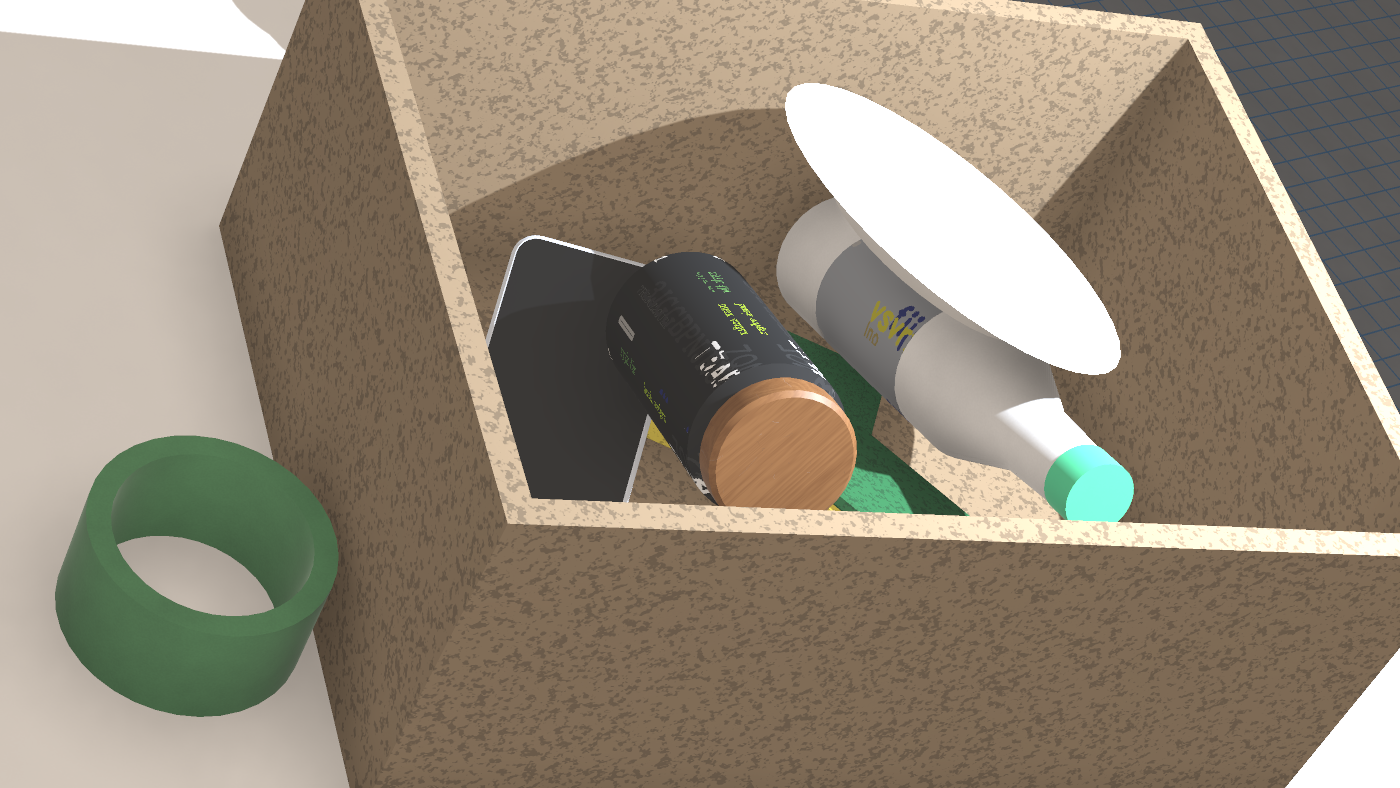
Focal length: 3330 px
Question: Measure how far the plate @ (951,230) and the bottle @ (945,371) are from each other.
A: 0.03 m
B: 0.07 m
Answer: B

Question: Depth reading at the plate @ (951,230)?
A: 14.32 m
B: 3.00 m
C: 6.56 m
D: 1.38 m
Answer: D

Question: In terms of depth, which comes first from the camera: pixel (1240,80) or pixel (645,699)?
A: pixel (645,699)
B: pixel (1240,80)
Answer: A

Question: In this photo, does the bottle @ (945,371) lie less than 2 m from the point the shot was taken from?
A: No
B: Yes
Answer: B

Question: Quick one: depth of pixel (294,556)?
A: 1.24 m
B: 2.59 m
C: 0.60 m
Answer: A

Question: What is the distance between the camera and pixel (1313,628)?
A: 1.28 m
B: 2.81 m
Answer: A

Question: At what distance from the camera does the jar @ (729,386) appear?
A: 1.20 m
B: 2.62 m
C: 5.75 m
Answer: A

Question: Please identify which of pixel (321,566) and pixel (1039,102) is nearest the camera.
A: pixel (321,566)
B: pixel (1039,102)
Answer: A

